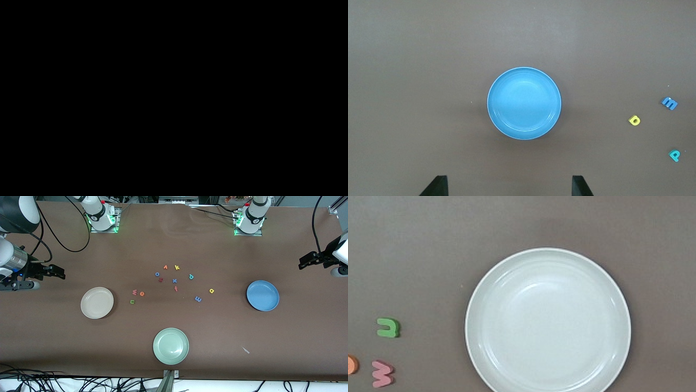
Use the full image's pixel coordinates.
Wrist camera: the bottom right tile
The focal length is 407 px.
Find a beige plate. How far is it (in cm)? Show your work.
Location: (549, 330)
Opposite edges: (465, 329), (631, 329)
Size in pixels = 631 − 465 = 166 px
Physical size ≈ 19.9 cm
Distance from the camera = focal length × physical size / size in pixels = 407 × 19.9 / 166 = 48.8 cm
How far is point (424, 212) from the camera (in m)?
0.483
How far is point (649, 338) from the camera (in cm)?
50.9
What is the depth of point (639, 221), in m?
0.479
